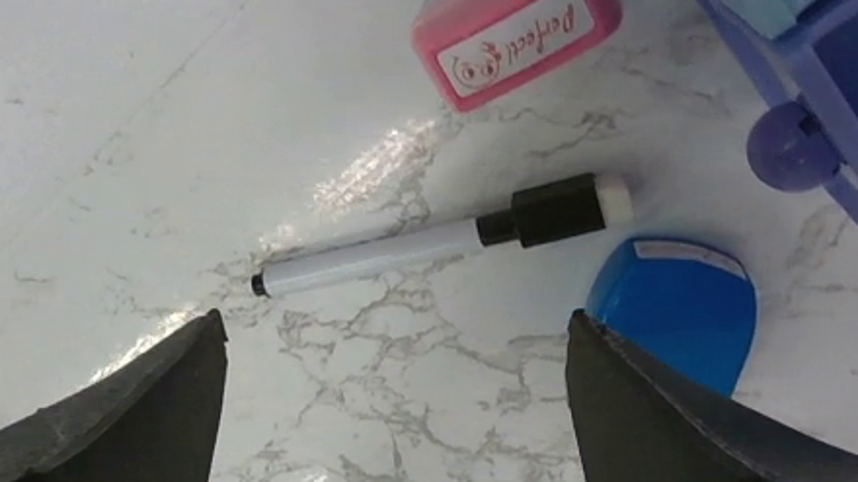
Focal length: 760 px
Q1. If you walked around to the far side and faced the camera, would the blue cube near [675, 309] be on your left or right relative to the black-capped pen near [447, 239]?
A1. left

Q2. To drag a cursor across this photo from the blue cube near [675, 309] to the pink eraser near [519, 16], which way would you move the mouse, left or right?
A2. left

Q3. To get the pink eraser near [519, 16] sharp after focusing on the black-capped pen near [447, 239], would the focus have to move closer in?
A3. yes

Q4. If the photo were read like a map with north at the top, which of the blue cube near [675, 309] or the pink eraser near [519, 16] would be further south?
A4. the blue cube

